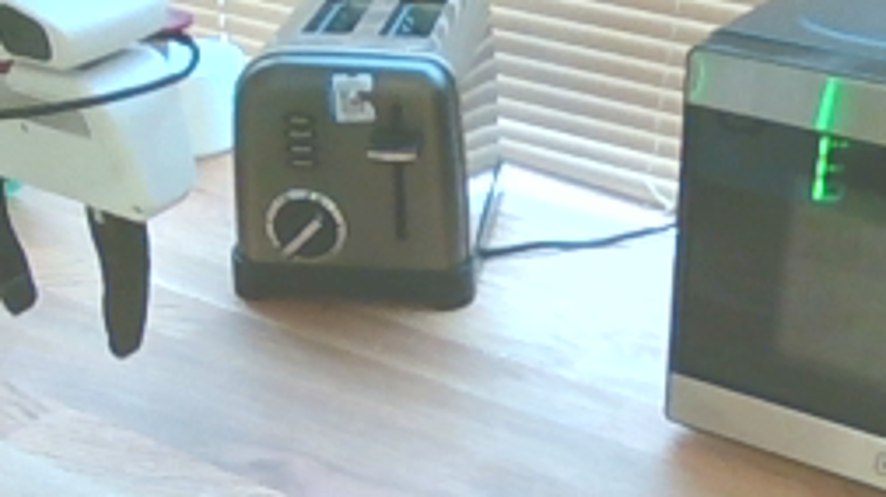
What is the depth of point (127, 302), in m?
0.718
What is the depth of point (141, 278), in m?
0.719
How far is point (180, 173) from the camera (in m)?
0.659
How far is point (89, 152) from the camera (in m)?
0.653
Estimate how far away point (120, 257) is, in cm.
69.8
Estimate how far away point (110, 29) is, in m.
0.617
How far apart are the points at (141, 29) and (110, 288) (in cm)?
14.4
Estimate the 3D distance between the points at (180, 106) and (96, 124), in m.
0.039
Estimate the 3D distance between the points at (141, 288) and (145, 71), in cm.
13.2
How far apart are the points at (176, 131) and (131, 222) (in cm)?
6.6
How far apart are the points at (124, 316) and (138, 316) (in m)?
0.011
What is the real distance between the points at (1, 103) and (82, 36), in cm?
9.6
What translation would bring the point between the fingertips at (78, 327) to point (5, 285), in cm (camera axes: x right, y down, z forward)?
-4.1, -2.3, 0.0
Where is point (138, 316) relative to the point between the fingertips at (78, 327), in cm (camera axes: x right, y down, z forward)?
4.2, -0.5, -3.3
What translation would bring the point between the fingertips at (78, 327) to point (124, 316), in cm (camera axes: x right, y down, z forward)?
3.8, -0.5, -4.3
